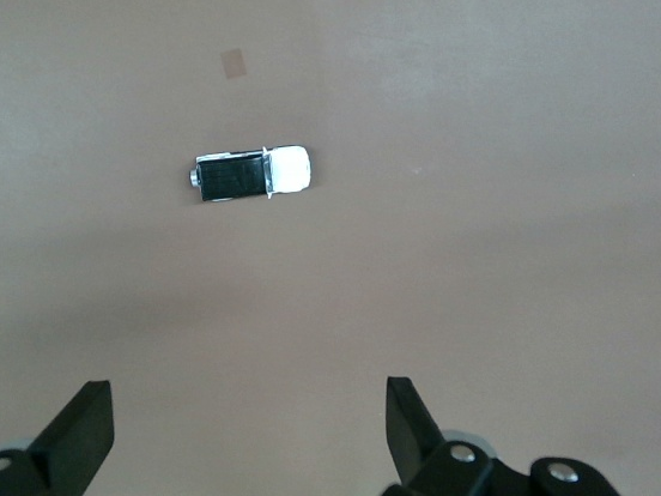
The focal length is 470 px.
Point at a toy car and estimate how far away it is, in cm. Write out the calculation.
Position in the image: (252, 173)
Opposite edges: (191, 178), (310, 169)
Apparent size = sqrt((310 - 191)^2 + (178 - 169)^2) = 119 px
Real size ≈ 13.4 cm
Depth = focal length * real size / apparent size = 470 * 13.4 / 119 = 52.9 cm
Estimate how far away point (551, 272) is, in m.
0.574
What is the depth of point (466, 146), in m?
0.544
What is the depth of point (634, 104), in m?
0.542
